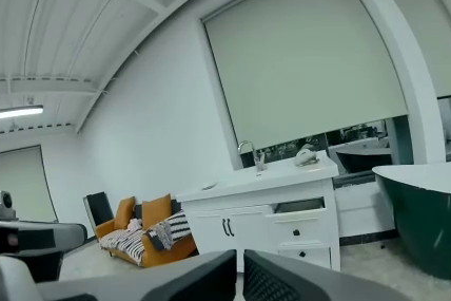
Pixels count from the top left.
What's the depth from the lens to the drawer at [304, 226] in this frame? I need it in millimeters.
729 mm.
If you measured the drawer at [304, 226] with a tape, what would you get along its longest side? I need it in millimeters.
267 mm.
